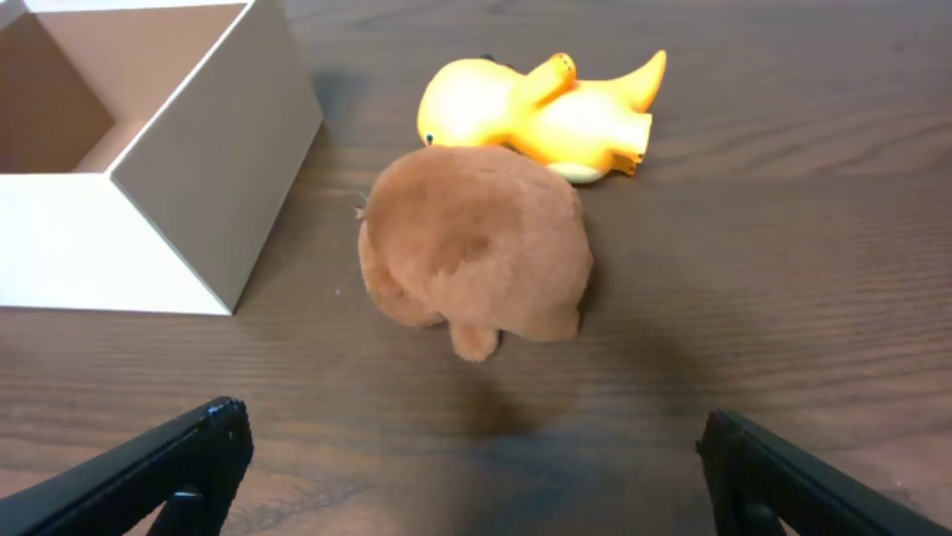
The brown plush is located 10.2cm from the end effector's fingertips.
